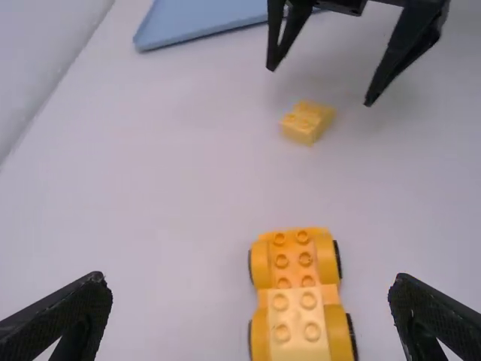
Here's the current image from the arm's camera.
To line the gripper up with the paler yellow block seen at column 297, row 327, it should move 27 millimeters right and 68 millimeters down.
The paler yellow block seen at column 297, row 327 has a depth from the camera of 159 millimeters.
